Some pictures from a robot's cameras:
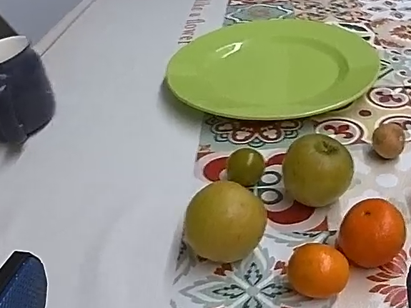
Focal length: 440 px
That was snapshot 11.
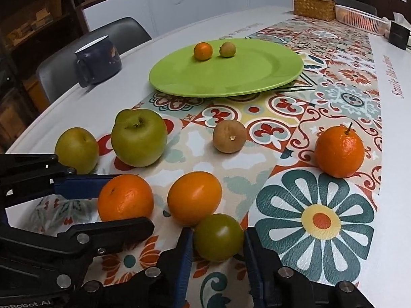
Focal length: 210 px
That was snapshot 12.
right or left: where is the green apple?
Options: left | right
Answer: left
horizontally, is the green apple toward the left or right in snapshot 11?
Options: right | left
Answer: right
